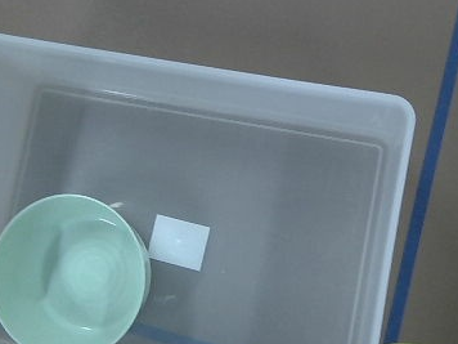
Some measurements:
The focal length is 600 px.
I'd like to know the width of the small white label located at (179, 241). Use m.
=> 0.044m
